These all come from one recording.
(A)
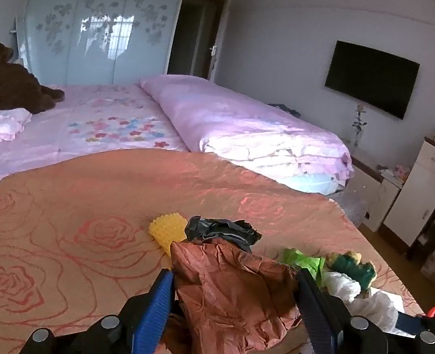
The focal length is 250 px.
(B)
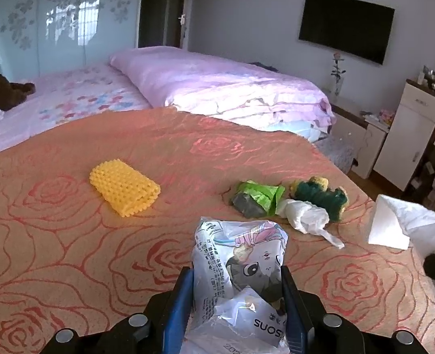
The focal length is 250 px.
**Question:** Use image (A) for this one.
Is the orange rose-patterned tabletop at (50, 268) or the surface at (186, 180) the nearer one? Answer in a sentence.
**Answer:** Depth-wise, of the orange rose-patterned tabletop at (50, 268) and the surface at (186, 180), the nearer is the orange rose-patterned tabletop at (50, 268).

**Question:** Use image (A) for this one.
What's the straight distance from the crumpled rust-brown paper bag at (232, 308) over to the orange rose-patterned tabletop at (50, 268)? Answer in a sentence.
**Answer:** The straight-line distance between the crumpled rust-brown paper bag at (232, 308) and the orange rose-patterned tabletop at (50, 268) is 199 millimetres.

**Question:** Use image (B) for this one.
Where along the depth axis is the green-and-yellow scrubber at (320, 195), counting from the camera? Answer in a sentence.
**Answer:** The green-and-yellow scrubber at (320, 195) is at a depth of 246 millimetres.

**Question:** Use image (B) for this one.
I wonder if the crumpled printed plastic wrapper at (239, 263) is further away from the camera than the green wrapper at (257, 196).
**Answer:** No.

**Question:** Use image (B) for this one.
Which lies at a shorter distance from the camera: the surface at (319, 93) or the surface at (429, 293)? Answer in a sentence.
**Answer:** Between the surface at (319, 93) and the surface at (429, 293), the lens is nearest to the surface at (429, 293).

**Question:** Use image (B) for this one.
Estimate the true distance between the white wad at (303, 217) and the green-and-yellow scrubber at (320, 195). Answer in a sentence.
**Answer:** The distance from the white wad at (303, 217) to the green-and-yellow scrubber at (320, 195) is 45 millimetres.

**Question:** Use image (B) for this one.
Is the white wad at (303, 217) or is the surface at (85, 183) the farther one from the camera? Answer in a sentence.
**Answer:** Depth comparison of the white wad at (303, 217) and the surface at (85, 183): the farther is the surface at (85, 183).

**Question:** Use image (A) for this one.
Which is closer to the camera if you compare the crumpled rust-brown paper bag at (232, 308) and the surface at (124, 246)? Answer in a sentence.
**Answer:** From the camera's viewpoint, the closer of the crumpled rust-brown paper bag at (232, 308) and the surface at (124, 246) is the crumpled rust-brown paper bag at (232, 308).

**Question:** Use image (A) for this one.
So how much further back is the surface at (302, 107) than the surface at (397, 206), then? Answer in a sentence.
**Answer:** Relative to the surface at (397, 206), the surface at (302, 107) is further back by 1256 millimetres.

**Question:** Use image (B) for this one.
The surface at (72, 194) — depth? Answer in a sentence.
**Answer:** Seen from the camera, the surface at (72, 194) lies at a depth of 239 millimetres.

